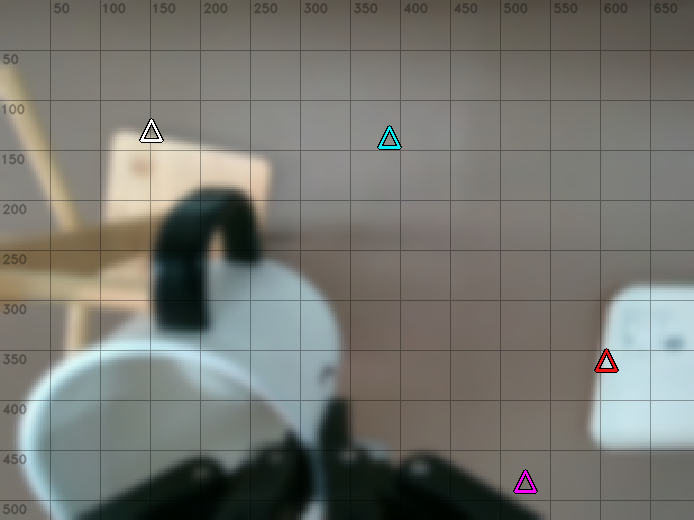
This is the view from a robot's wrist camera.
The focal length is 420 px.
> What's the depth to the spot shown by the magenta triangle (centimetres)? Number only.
55.2
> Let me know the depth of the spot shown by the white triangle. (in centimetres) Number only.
43.2
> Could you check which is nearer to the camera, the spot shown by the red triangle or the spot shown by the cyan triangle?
spot shown by the cyan triangle
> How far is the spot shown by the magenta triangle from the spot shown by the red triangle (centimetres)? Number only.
19.2
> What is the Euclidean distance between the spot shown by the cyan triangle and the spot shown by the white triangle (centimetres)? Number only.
25.0
